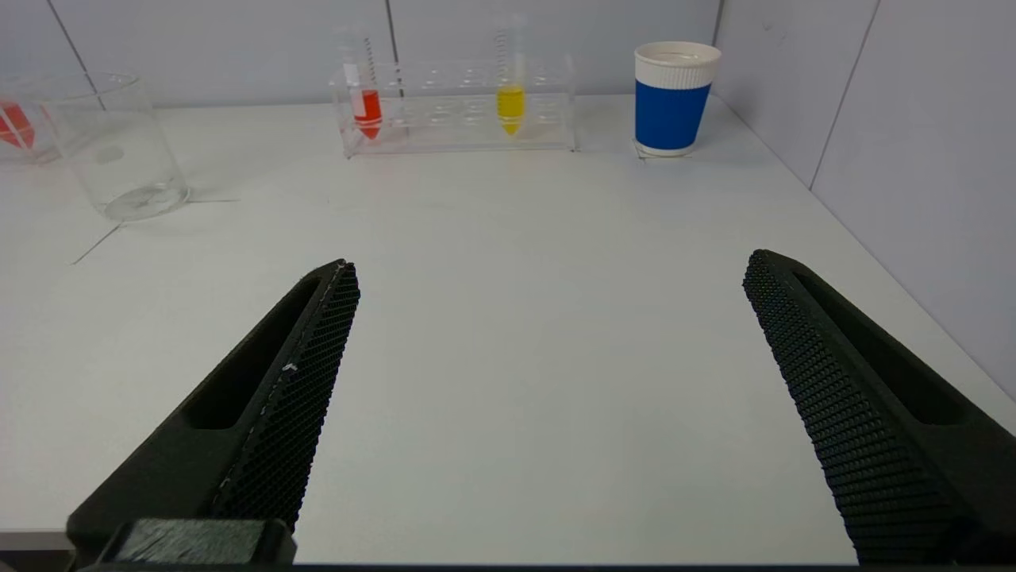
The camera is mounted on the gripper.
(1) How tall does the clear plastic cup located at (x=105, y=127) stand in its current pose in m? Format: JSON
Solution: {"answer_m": 0.104}
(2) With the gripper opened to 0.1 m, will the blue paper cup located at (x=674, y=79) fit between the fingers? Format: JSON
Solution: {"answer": true}
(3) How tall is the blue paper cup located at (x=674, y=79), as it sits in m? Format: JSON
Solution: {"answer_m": 0.090}
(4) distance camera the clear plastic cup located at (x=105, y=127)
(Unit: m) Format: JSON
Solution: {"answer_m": 0.394}
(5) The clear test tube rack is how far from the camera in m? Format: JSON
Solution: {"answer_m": 0.638}
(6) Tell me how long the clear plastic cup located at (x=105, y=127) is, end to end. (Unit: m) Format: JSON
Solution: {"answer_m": 0.131}
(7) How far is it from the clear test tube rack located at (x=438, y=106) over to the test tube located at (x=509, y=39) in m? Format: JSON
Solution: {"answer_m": 0.120}
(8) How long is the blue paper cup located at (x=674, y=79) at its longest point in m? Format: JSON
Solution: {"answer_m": 0.107}
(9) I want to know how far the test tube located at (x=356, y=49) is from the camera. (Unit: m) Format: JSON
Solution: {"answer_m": 0.630}
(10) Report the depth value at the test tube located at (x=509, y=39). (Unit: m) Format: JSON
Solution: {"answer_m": 0.636}
